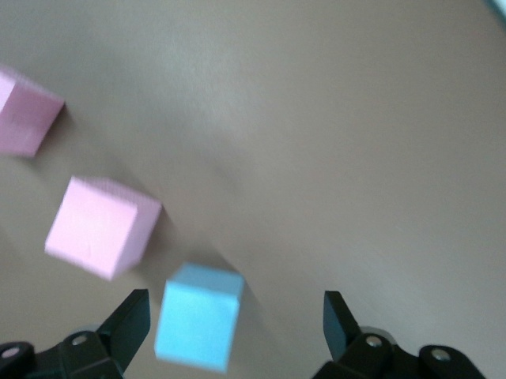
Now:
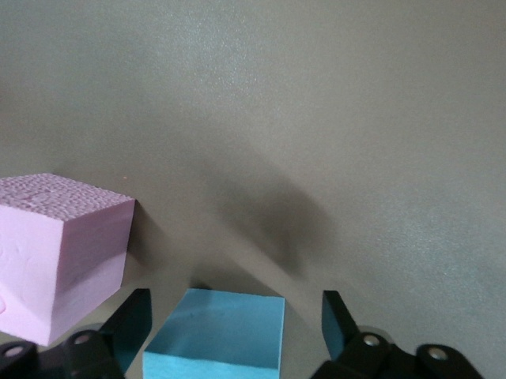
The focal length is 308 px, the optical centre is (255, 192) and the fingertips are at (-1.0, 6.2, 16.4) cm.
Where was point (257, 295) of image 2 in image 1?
[225, 270]
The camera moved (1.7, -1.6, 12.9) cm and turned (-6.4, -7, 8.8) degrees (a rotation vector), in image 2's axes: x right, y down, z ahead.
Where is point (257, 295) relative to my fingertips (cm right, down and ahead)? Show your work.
In image 1: (225, 270)
Lens distortion: small
With the camera's turn undone = (225, 270) rotated by (6.4, 7, -8.8) degrees = (272, 235)
Disparity in y = 235 - 295 = -60 px
Pixels from centre = 235 - 192 = 43 px
Depth = (focal length * move down - pixels from centre * move ahead) / disparity = (308 * (-1.6) - 43 * 12.9) / (-60) = (-492.8 - 554.7) / (-60) = -1047.5 / (-60) = 17.5 cm
Right of the camera = (x - centre x) * depth / focal length = (257 - 255) * 17.5 / 308 = 0.1 cm
Down from the camera = (y - centre y) * depth / focal length = (295 - 192) * 17.5 / 308 = 5.9 cm
Offset = (right, down, depth) - fingertips = (0.1, 5.9, 17.5) - (-1.0, 6.2, 16.4) = (1.1, -0.3, 1.1) cm
Would closing now pinch that exact spot? maybe
